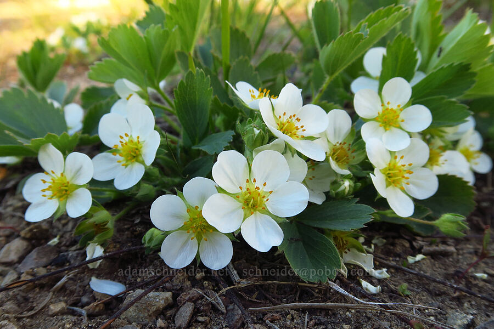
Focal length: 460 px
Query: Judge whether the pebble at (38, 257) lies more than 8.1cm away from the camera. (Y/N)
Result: Y
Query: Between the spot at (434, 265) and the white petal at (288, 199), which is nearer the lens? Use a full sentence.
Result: Of the white petal at (288, 199) and the spot at (434, 265), the shallower in depth is the white petal at (288, 199).
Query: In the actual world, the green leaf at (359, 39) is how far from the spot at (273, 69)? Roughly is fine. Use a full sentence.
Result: distance from the green leaf at (359, 39) to the spot at (273, 69) is roughly 4cm
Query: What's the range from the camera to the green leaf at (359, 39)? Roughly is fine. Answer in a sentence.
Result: The distance from the camera to the green leaf at (359, 39) comes out to 12cm.
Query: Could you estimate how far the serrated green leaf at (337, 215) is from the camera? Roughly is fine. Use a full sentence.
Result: Looking through the camera, the serrated green leaf at (337, 215) is about 11cm away.
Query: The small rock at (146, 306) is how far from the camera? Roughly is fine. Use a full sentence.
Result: The camera is separated from the small rock at (146, 306) by 11cm.
